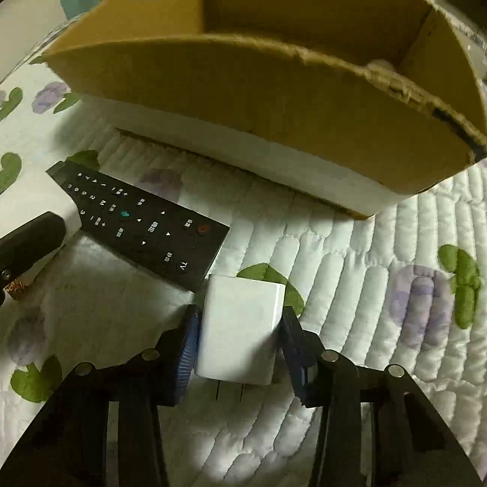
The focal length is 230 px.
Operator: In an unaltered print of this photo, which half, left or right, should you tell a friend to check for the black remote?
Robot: left
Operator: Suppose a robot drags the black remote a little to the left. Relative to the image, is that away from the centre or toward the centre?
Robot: away from the centre
